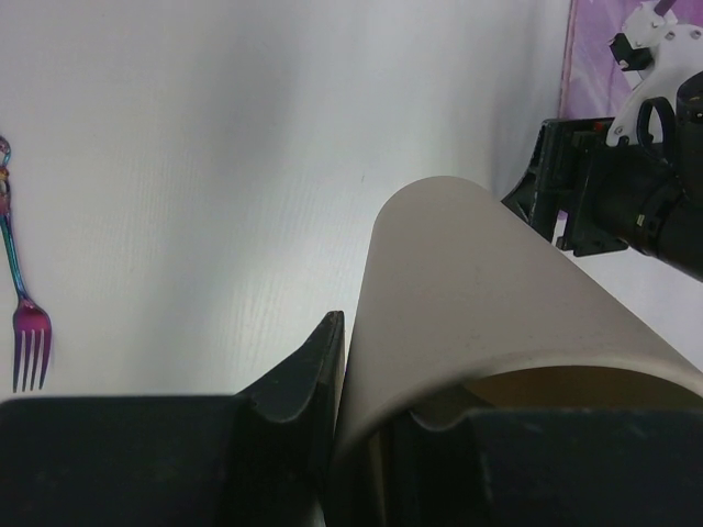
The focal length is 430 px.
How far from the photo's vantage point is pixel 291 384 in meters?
0.08

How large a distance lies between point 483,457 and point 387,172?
0.36 meters

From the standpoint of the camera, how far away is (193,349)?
0.38m

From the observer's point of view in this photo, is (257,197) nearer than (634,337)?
No

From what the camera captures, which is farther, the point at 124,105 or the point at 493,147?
the point at 493,147

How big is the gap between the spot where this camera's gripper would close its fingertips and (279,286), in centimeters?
24.1

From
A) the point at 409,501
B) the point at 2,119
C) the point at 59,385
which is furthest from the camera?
the point at 59,385

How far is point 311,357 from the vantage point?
99mm

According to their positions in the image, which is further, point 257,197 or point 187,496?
point 257,197

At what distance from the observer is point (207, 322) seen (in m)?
0.38

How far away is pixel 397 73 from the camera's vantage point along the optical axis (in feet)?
1.17

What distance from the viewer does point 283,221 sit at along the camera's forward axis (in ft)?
1.21

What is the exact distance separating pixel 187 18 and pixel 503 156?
11.24 inches

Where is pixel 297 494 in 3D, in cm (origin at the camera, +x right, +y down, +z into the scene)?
(-0.9, 3.3, 6.1)

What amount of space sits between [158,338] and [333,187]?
201 mm

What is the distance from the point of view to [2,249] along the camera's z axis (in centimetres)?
33.3

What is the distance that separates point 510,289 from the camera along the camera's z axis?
0.10m

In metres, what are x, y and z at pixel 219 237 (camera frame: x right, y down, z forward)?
(-0.117, -0.023, 0.362)

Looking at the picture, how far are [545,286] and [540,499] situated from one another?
78mm

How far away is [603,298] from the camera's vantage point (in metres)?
0.10

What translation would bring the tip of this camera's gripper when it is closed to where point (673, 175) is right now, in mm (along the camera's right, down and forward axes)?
(190, -73, 106)

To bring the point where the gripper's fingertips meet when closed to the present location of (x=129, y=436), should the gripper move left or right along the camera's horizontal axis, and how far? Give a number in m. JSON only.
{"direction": "left", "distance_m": 0.018}

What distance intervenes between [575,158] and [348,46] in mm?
195

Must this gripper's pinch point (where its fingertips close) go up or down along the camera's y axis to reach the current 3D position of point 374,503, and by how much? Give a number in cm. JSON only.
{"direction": "down", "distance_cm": 3.6}

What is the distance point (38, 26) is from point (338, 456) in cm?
37.8

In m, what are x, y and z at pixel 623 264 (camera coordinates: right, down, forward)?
(0.279, 0.000, 0.446)

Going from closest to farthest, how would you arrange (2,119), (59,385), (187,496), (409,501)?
(187,496) < (409,501) < (2,119) < (59,385)
